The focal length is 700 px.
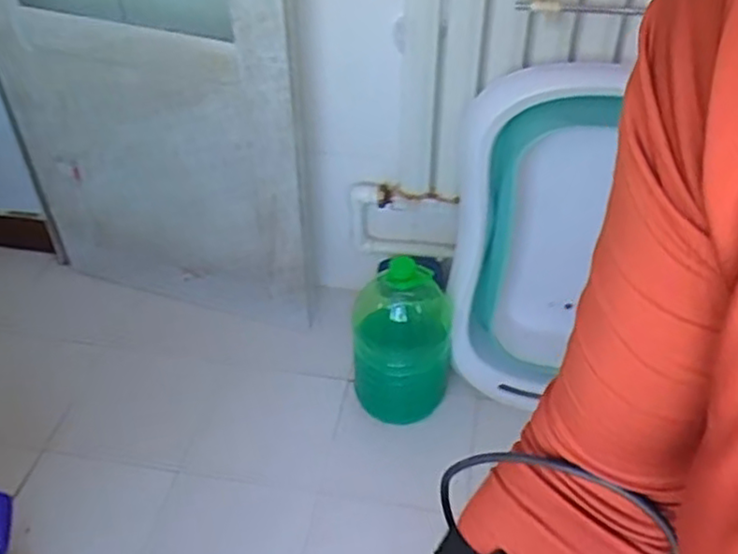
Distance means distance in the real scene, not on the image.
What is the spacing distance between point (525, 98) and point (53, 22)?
0.926 meters

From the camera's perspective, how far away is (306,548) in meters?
1.298

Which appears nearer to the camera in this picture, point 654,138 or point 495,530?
point 654,138

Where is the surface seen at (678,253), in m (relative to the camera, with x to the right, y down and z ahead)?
(0.102, -0.008, 0.227)

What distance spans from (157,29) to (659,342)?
1.243 meters

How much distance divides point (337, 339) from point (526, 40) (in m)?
0.803

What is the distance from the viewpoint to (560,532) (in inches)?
12.51

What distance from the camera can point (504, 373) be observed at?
1453 millimetres

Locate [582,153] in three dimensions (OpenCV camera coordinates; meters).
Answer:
(0.392, -0.226, 1.271)

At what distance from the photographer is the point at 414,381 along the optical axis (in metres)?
1.359

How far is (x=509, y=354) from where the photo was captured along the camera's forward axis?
1452 millimetres

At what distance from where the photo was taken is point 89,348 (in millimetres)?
1629

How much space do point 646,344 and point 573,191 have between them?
1119 millimetres

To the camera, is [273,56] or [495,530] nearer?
[495,530]

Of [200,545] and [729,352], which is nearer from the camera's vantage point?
[729,352]

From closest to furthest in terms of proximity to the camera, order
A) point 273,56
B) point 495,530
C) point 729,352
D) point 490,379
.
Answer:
point 729,352 < point 495,530 < point 273,56 < point 490,379

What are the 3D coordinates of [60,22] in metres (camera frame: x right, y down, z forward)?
(-0.606, -0.499, 1.393)

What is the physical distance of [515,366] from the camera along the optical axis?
1.452 meters

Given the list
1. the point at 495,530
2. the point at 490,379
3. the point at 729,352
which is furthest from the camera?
the point at 490,379

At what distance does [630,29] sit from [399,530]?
1032mm

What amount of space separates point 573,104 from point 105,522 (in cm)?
113.5

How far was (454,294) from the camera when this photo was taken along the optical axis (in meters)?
1.380

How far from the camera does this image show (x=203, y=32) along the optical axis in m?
1.224
